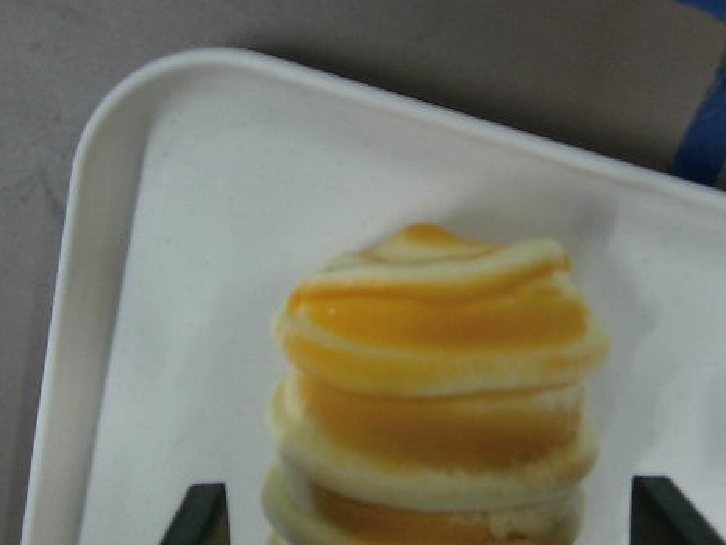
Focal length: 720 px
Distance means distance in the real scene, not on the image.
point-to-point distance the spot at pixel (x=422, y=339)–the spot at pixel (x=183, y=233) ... 6.7 cm
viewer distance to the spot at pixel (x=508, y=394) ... 13.0 cm
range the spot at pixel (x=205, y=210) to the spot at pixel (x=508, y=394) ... 7.8 cm
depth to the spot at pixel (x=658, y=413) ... 16.3 cm
